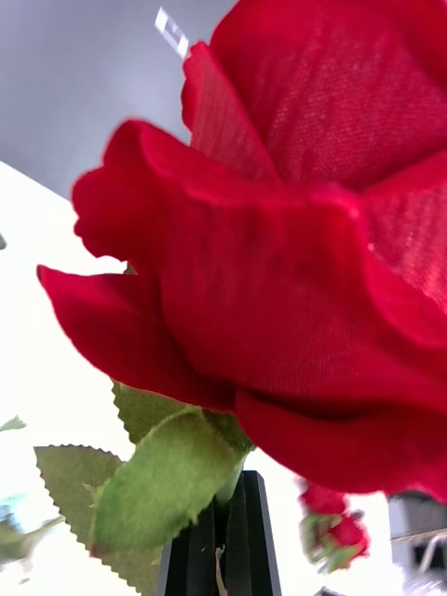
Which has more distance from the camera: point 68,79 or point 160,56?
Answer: point 160,56
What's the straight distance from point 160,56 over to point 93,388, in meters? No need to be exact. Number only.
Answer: 2.0
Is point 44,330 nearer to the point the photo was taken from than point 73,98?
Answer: Yes
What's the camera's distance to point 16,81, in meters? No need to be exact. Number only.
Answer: 1.2
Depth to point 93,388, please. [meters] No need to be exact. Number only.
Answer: 0.4
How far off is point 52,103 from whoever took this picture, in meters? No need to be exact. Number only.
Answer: 1.3
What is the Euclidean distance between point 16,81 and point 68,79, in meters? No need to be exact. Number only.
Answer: 0.2
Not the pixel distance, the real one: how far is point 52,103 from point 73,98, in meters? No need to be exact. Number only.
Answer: 0.1
